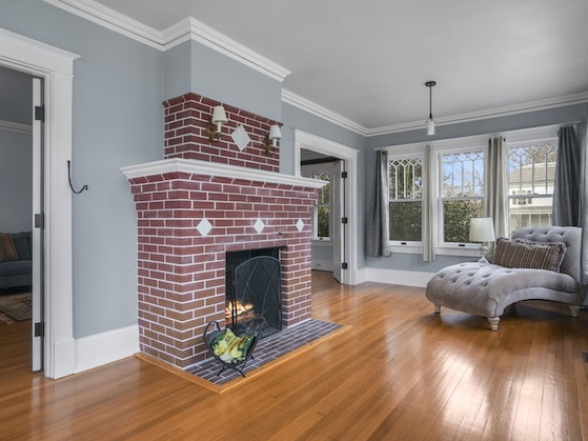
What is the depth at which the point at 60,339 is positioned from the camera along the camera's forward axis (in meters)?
2.42

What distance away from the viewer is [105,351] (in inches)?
105

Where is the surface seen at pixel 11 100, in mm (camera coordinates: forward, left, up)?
(4541, 3479, 1475)

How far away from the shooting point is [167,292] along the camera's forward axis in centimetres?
265

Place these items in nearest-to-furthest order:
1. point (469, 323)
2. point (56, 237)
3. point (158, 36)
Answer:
point (56, 237)
point (158, 36)
point (469, 323)

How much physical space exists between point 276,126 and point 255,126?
196 mm

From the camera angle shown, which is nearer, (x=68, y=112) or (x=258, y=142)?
(x=68, y=112)

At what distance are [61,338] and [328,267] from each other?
214 inches

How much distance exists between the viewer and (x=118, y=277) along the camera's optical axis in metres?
2.77

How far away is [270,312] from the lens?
133 inches

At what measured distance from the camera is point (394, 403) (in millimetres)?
2082

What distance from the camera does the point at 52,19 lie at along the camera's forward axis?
241 centimetres

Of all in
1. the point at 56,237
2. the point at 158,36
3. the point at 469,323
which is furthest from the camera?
the point at 469,323

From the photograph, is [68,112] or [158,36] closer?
[68,112]

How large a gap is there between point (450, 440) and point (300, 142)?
3600mm

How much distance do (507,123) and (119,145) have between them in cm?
479

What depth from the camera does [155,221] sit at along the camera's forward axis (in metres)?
2.73

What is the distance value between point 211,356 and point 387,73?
316 centimetres

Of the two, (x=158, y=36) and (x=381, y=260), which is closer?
(x=158, y=36)

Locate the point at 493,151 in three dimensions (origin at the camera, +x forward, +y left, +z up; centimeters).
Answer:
(496, -268, 93)

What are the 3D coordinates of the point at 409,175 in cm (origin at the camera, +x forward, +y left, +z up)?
(588, -184, 72)

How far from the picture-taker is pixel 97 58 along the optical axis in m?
2.64

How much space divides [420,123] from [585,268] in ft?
9.91
